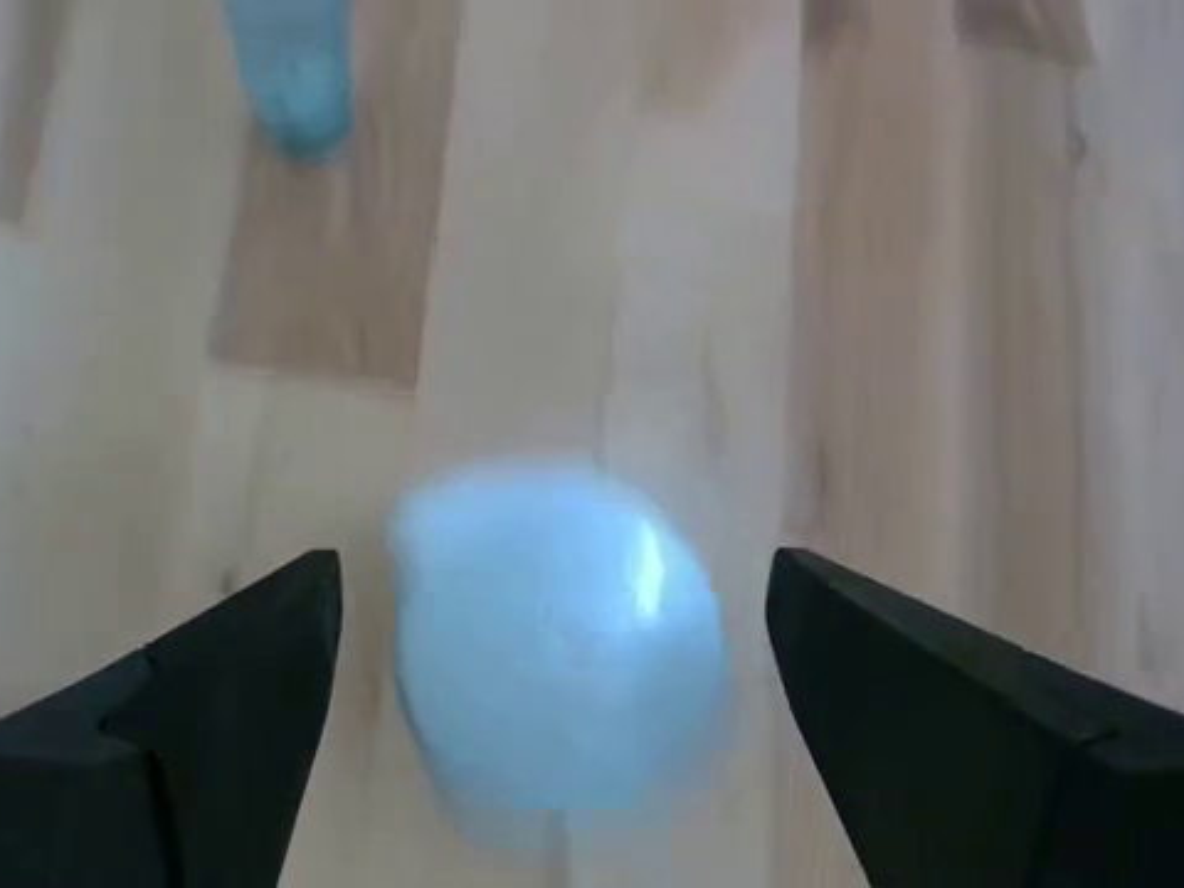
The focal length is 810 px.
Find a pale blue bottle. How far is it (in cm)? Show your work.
Pixel: (312, 119)
Endpoints: (242, 81), (348, 77)
Size in pixels = sqrt((348 - 242)^2 + (81 - 77)^2) = 106 px
Actual size: about 2.4 cm
Depth = focal length * actual size / size in pixels = 810 * 2.4 / 106 = 18.3 cm
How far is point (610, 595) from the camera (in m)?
0.10
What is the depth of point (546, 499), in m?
0.10
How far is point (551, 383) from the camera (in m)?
0.19
